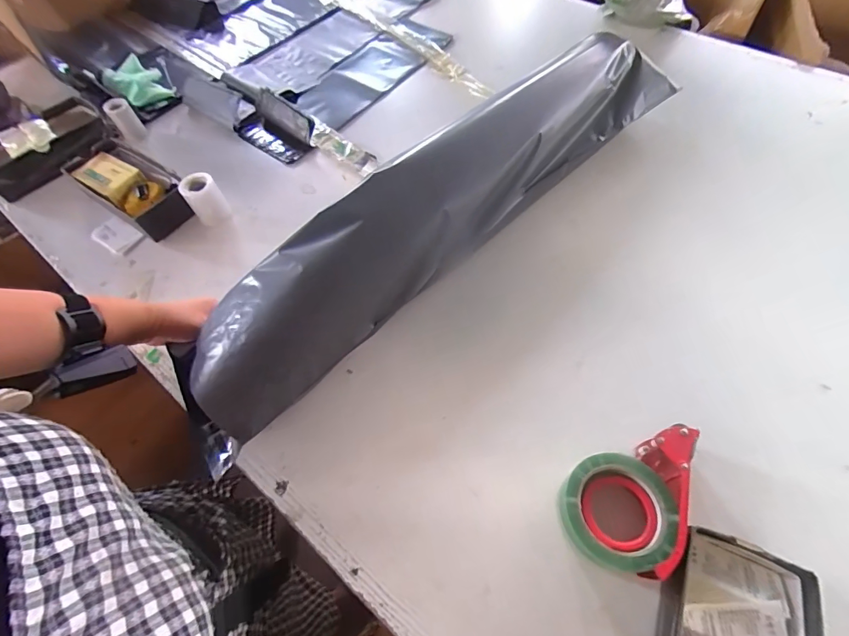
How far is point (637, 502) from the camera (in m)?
0.382
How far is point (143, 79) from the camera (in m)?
0.860
